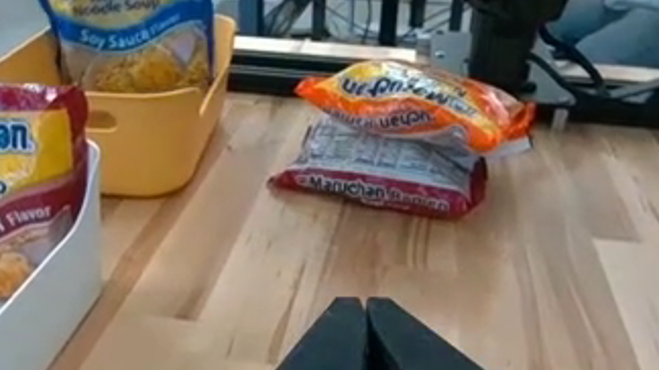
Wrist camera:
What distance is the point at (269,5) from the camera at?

I'd estimate 1916 mm.

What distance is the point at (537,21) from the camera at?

I'd estimate 566 mm.

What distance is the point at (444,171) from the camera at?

I'd estimate 440 mm.

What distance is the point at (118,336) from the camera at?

I'd estimate 324 mm.

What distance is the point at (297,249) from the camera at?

I'd estimate 403 mm.

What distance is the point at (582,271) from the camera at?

I'd estimate 398 mm.

